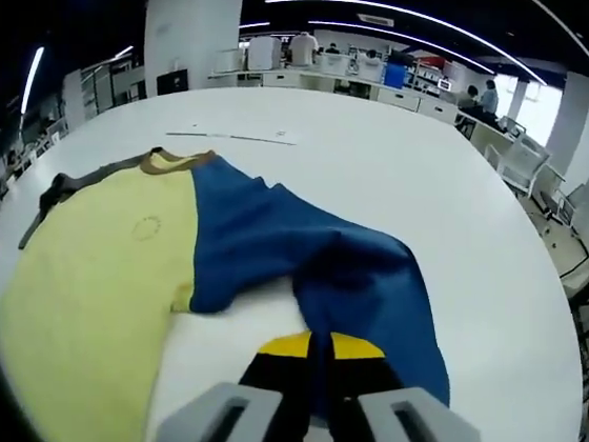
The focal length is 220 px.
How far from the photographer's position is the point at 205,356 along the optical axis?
10.1 cm

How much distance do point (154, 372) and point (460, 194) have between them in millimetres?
381

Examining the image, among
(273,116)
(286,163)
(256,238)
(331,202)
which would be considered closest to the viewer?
(256,238)

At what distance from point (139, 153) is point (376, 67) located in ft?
7.109

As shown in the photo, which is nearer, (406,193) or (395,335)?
(395,335)

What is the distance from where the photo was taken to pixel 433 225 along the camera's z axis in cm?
19.8

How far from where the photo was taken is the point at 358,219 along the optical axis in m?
0.201

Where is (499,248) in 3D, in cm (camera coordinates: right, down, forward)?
(23.0, 3.0, 17.0)

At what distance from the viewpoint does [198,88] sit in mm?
2193

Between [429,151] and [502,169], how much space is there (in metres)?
1.695

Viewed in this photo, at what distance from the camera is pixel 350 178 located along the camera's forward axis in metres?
0.255

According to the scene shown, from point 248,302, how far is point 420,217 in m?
0.186

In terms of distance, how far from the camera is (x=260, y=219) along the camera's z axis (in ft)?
0.615

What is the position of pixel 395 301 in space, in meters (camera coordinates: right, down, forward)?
(0.065, 0.052, 0.125)

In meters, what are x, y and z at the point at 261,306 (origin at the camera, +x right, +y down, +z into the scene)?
(-0.021, 0.053, 0.130)

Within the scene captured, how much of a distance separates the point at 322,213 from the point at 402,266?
3.37 inches

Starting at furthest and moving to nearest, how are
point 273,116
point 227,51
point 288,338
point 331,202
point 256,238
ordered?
point 227,51
point 273,116
point 331,202
point 256,238
point 288,338

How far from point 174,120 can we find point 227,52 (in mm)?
2252

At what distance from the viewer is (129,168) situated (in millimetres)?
268

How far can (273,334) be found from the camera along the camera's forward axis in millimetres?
115

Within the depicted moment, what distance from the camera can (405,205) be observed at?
220 mm

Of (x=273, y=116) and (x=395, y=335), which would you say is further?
(x=273, y=116)

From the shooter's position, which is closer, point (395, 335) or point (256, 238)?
point (395, 335)
